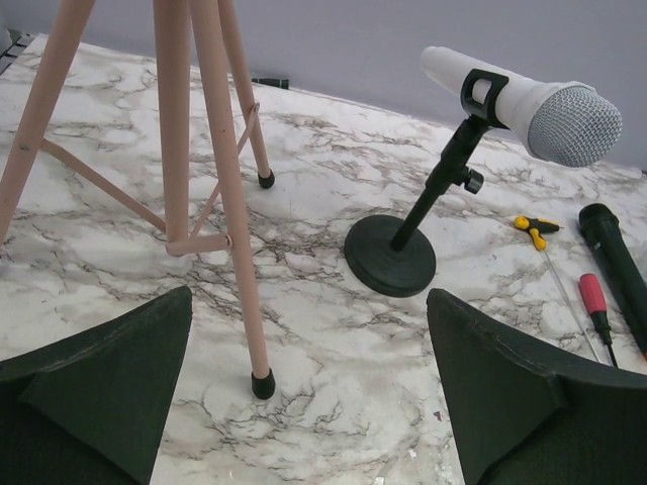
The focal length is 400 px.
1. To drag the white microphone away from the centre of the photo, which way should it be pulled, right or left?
Right
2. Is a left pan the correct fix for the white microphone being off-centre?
No
